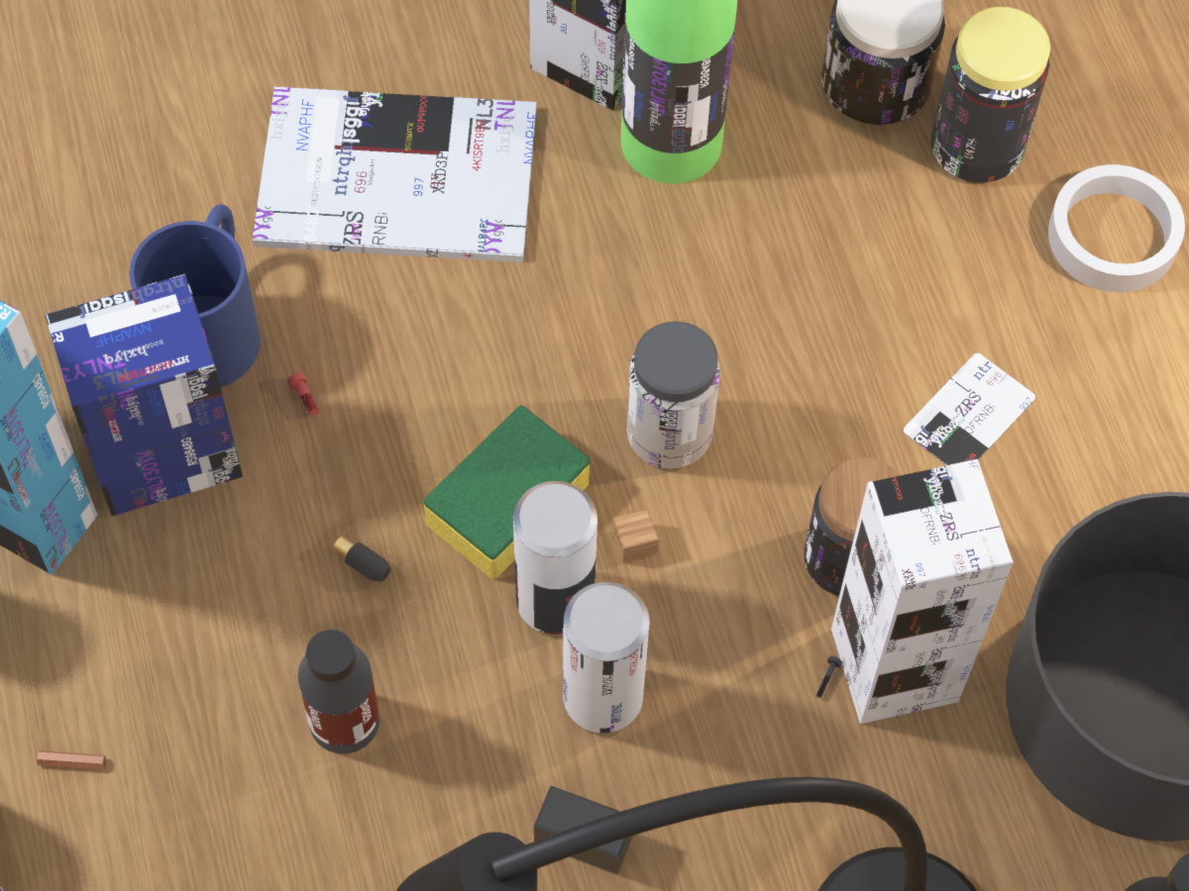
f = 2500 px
Q: how far apart the card at <969, 412> and the sponge at <497, 486>
Measure in cm. Answer in a sentence.
A: My estimate is 34 centimeters.
Q: the depth at the bolt at <303, 392>? Measure in cm. Answer in a sentence.
A: The bolt at <303, 392> sits about 175 centimeters away.
Q: Depth comparison between the book at <396, 174> and the surface at <495, 876>: which is farther? Tell me briefly.
A: Probably the book at <396, 174>.
Q: Estimate how far from the lens the surface at <1187, 588> is. Measure in cm. Tell me briefly.
A: Around 170 centimeters.
Q: Estimate how far from the lens the surface at <1174, 283> is. Measure in cm. Answer in a sentence.
A: The depth is 181 centimeters.
